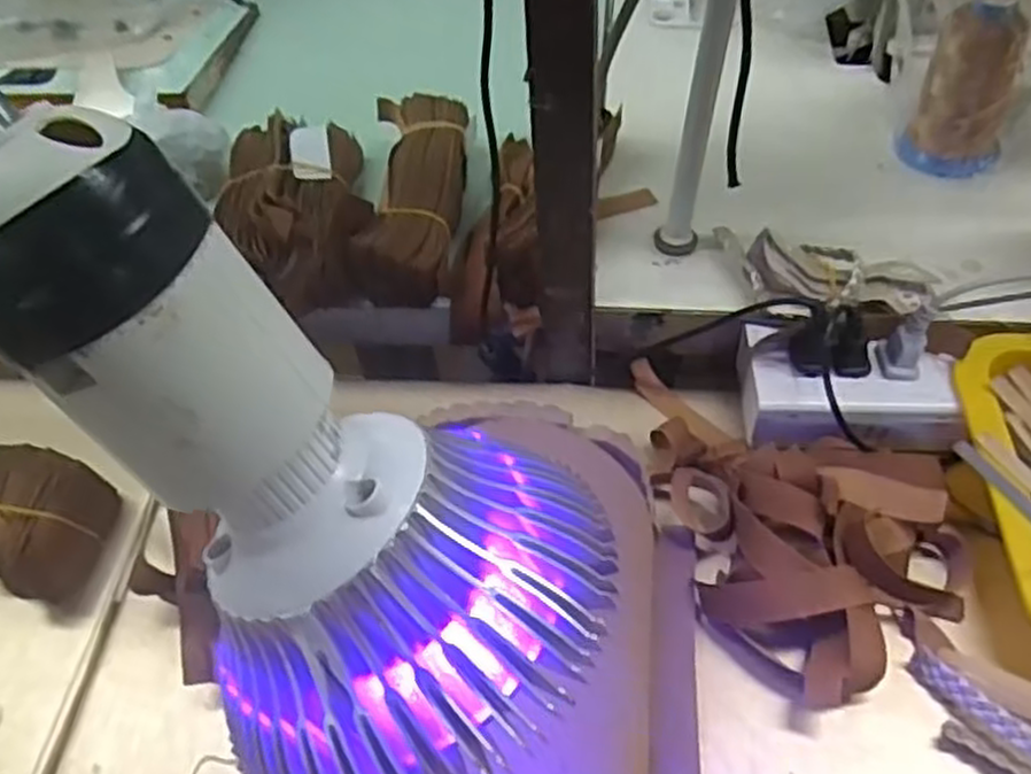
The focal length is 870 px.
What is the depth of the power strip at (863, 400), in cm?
50.3
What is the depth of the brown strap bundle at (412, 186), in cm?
59.3
